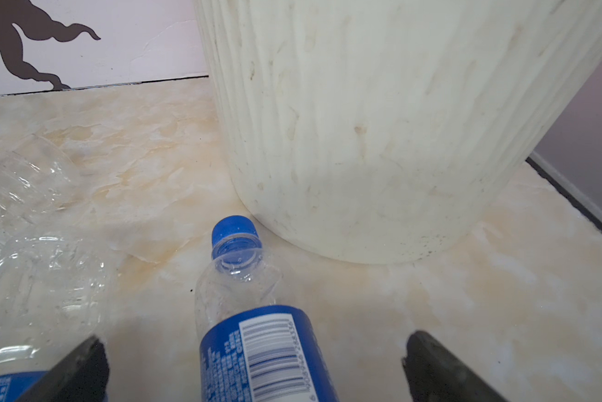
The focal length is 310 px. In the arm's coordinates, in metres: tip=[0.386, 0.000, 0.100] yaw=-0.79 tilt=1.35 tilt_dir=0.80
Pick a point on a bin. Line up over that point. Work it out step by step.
Bin: at (375, 78)
Spot straight below the gripper: (264, 397)
Gap right in the image ~ 0.049 m
Gap up in the image ~ 0.078 m
Image right, in the arm's axes = (cos(yaw), sin(yaw)) = (cos(-0.79), sin(-0.79)) = (0.704, -0.710)
Image up, in the arm's axes = (-sin(yaw), cos(yaw)) = (0.710, 0.704)
Move = gap right * image right + gap up * image up = 0.049 * (0.704, -0.710) + 0.078 * (0.710, 0.704) = (0.090, 0.020) m
Target = tip + move = (0.386, 0.000) + (0.090, 0.020) = (0.476, 0.020) m
Distance to move = sqrt(0.090**2 + 0.020**2) = 0.092 m
Lined up before the move (within 0.02 m)? 0.092 >= 0.02, so no
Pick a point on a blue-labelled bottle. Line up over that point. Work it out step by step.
Blue-labelled bottle: at (270, 370)
Spot straight below the gripper: (264, 397)
Gap right in the image ~ 0.003 m
Gap up in the image ~ 0.008 m
Image right, in the arm's axes = (cos(yaw), sin(yaw)) = (cos(-0.79), sin(-0.79)) = (0.704, -0.710)
Image up, in the arm's axes = (-sin(yaw), cos(yaw)) = (0.710, 0.704)
Move = gap right * image right + gap up * image up = 0.003 * (0.704, -0.710) + 0.008 * (0.710, 0.704) = (0.008, 0.004) m
Target = tip + move = (0.386, 0.000) + (0.008, 0.004) = (0.394, 0.004) m
Distance to move = sqrt(0.008**2 + 0.004**2) = 0.009 m
Lined up before the move (within 0.02 m)? 0.009 < 0.02, so yes
